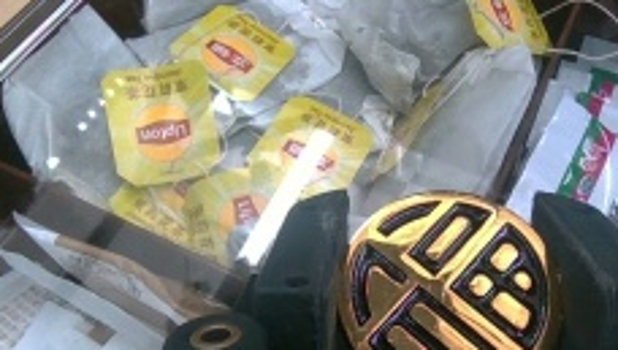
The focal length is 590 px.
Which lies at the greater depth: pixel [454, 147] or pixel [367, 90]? Looks like pixel [367, 90].
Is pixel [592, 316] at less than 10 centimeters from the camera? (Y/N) Y
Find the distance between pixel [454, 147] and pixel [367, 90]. Somewhere around 4.8 centimeters.
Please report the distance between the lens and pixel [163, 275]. 13.2 centimeters from the camera.
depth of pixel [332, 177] Around 16.3 centimeters.
